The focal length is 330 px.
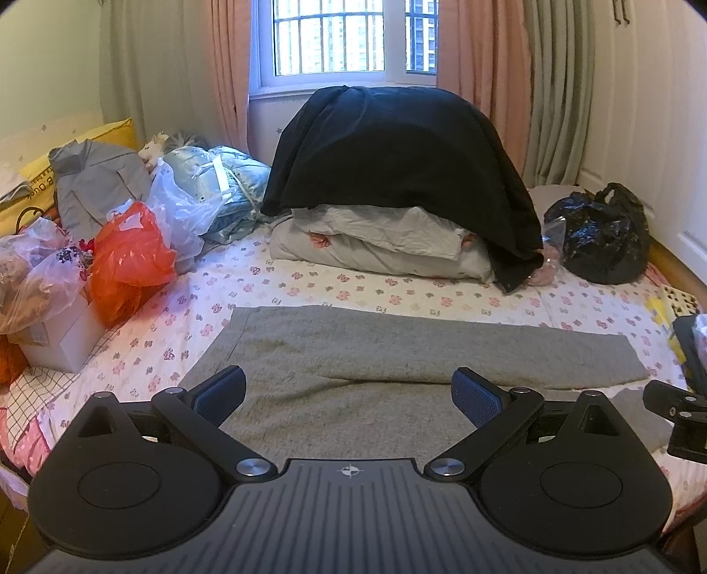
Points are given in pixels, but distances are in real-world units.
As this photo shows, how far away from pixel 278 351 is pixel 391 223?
13.94 inches

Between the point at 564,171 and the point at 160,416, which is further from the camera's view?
the point at 564,171

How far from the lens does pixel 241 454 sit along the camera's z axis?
0.211 feet

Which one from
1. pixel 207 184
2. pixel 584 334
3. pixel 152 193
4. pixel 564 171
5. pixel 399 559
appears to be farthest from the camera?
pixel 564 171

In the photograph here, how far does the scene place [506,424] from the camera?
0.075 metres

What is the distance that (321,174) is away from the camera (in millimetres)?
697

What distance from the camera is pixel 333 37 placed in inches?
46.09

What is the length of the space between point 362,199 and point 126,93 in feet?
4.679

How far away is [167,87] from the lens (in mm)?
1108

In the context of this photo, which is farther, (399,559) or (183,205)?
(183,205)

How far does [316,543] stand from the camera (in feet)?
0.135

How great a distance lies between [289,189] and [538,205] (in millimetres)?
899

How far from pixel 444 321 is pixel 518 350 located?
15.6cm

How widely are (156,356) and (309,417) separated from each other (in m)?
0.328

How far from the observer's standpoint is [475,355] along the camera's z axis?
538 mm

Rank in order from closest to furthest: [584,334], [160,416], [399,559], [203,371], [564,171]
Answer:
[399,559]
[160,416]
[203,371]
[584,334]
[564,171]

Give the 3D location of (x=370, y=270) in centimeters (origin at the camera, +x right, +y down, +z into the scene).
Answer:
(5.1, -6.2, 75.5)

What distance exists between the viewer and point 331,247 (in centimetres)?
76.3

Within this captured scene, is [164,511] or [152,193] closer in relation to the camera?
[164,511]

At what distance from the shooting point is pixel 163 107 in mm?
1172

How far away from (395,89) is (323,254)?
52.3 centimetres

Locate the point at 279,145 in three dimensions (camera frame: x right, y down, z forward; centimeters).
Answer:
(-21.0, -45.7, 90.3)

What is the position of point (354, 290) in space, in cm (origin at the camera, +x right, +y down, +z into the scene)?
(1.1, -1.4, 70.8)
